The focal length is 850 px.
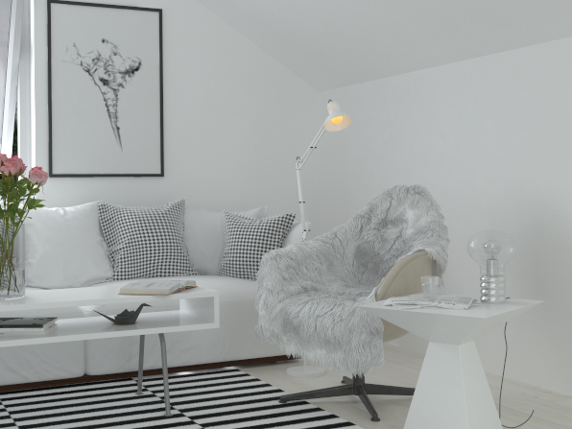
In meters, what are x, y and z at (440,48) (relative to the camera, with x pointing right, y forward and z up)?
(0.82, 4.50, 0.88)

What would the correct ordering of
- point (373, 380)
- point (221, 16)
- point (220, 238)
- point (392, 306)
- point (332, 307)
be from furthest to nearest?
point (221, 16) → point (220, 238) → point (373, 380) → point (332, 307) → point (392, 306)

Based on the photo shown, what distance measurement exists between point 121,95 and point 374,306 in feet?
9.03

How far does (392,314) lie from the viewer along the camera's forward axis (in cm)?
311

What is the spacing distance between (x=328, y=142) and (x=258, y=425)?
9.02ft

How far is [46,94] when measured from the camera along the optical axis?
508 cm

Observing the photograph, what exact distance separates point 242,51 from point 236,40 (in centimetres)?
8

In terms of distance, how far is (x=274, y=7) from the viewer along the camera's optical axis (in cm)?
501

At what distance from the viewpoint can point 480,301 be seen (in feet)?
10.6

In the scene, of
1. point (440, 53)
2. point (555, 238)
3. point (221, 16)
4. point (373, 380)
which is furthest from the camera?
point (221, 16)

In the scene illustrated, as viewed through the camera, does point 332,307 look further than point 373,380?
No

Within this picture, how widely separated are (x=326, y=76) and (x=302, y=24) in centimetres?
62

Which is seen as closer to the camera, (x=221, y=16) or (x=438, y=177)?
(x=438, y=177)

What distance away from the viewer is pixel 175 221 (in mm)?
4938

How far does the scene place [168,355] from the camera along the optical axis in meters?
4.33

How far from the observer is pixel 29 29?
16.9ft

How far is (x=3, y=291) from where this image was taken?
3459mm

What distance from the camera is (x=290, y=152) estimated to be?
19.1 ft

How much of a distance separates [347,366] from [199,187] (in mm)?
2342

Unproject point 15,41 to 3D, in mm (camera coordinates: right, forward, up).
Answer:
(-1624, 5063, 1038)

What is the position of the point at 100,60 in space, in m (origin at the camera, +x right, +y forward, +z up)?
(-1.15, 5.21, 0.95)

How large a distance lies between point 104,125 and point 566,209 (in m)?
2.80
